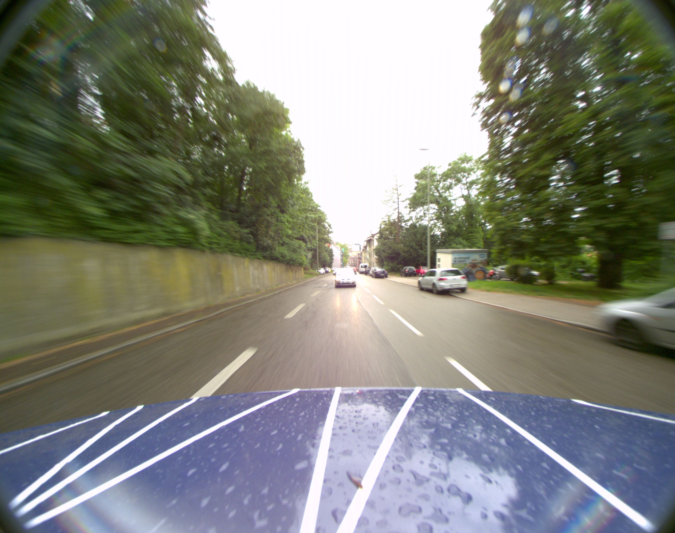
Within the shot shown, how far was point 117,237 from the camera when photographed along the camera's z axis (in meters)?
6.31

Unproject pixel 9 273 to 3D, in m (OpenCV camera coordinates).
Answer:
(-5.99, 0.08, 4.31)

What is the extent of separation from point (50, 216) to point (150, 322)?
363 centimetres

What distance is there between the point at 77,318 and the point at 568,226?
58.3 feet

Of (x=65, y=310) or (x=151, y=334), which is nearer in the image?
(x=65, y=310)

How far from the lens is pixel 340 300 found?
12133 millimetres

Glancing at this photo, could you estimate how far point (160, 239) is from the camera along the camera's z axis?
7.73 m

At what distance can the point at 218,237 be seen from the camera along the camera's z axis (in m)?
11.2

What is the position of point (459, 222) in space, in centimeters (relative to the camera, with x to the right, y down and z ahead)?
(2177, -849, 4275)

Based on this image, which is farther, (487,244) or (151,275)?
(487,244)

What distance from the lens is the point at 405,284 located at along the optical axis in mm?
22615

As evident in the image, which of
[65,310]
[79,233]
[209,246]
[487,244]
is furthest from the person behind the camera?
[487,244]

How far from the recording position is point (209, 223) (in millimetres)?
10692

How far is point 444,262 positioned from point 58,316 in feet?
74.0

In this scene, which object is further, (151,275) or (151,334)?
(151,275)

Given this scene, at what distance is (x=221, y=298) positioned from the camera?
11418 mm

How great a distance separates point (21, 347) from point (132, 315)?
2.32 meters

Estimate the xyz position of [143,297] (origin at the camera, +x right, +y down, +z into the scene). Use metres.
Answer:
(-5.87, 0.86, 7.13)

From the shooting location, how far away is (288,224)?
1058 inches

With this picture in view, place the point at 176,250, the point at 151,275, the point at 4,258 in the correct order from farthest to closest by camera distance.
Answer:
the point at 176,250, the point at 151,275, the point at 4,258

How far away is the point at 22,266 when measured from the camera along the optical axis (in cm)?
450

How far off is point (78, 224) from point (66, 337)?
257 centimetres

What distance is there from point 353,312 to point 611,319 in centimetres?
639
